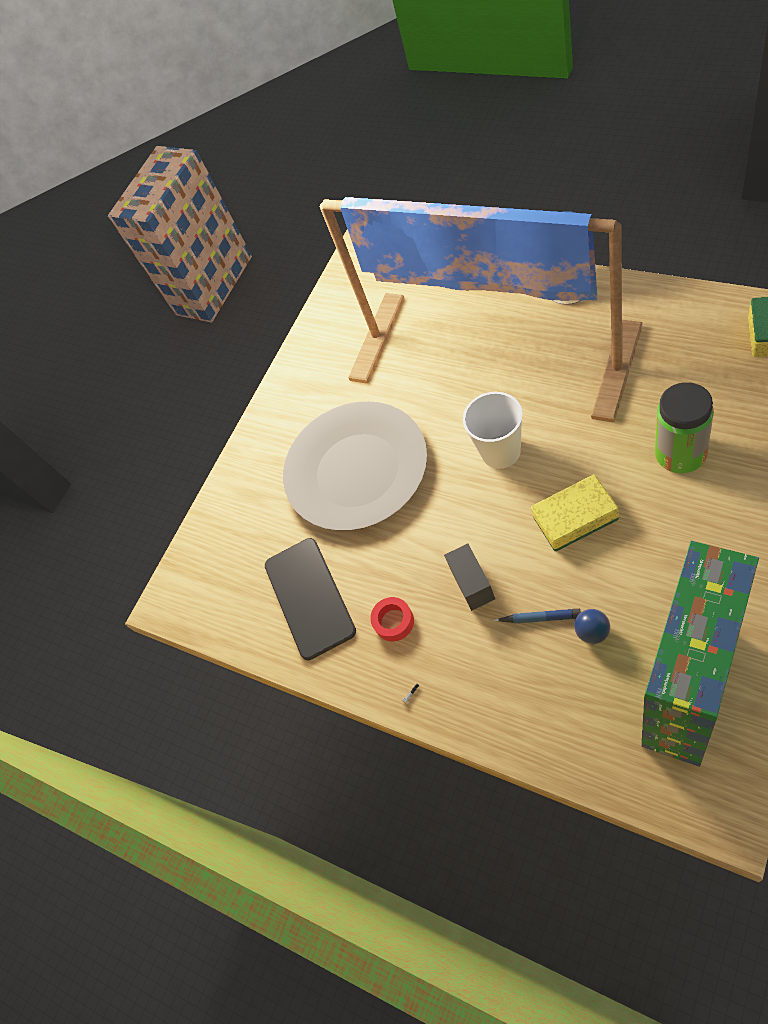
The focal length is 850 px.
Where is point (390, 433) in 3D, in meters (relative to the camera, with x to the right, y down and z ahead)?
(0.009, -0.108, 1.167)

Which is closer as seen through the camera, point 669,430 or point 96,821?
point 96,821

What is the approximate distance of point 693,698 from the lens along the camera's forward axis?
28.45 inches

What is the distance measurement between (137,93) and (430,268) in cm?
238.1

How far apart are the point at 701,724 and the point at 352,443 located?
611 millimetres

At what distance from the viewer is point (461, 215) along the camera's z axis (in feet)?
3.166

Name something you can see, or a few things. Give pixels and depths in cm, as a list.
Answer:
- sponge [575,512]: 102.0 cm

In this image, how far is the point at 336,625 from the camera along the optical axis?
1.051 m

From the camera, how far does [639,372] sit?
3.686ft

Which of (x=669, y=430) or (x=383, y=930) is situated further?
(x=669, y=430)

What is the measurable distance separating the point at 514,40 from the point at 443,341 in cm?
188.5

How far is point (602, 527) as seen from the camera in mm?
1031

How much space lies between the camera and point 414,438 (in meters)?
1.142

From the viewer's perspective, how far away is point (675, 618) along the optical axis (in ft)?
2.488

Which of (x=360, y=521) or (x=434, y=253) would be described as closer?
(x=434, y=253)

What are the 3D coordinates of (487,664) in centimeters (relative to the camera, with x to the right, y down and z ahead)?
(12.1, 17.8, 98.9)

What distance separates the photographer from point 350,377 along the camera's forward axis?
4.028ft

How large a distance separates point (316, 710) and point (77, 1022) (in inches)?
30.55
